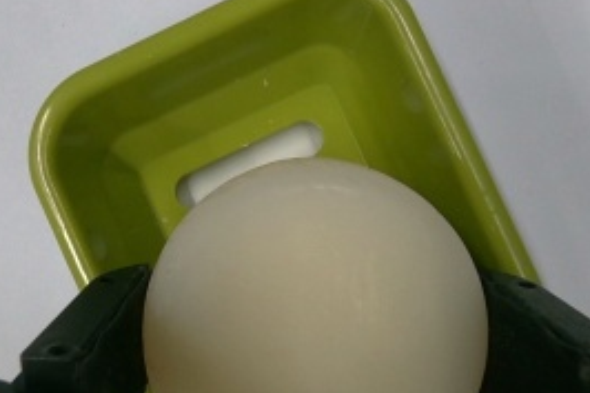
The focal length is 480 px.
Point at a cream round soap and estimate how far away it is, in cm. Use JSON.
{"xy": [316, 314], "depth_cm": 7.7}
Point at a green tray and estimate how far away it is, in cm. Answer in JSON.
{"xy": [280, 61], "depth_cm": 12.2}
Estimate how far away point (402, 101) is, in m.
0.11
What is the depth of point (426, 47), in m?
0.10
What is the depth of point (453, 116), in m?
0.10
